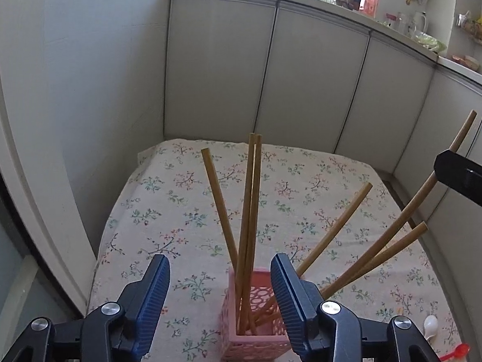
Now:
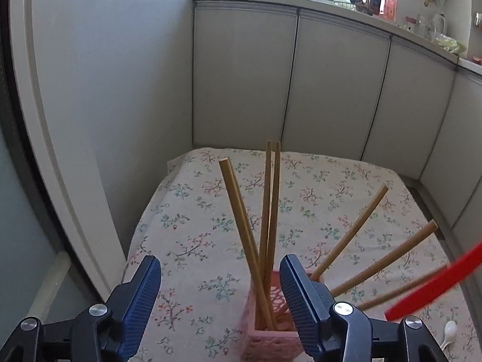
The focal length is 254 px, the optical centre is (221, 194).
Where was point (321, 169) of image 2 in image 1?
[295, 162]
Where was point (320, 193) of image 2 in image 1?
[295, 187]
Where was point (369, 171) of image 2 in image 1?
[344, 164]
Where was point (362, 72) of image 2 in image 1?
[339, 66]
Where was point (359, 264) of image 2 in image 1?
[337, 260]
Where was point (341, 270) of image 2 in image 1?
[320, 266]
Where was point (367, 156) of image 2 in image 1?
[340, 148]
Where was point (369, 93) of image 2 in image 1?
[345, 87]
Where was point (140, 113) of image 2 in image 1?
[111, 103]
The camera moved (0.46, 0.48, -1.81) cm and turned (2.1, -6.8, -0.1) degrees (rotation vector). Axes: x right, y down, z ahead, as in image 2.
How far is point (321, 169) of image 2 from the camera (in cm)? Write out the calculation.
In image 1: (295, 162)
Lens distortion: too large to triangulate
Depth by eye ~ 58.7 cm
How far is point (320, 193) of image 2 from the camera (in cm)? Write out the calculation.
In image 1: (295, 187)
Lens distortion: too large to triangulate
Depth by eye ~ 52.3 cm
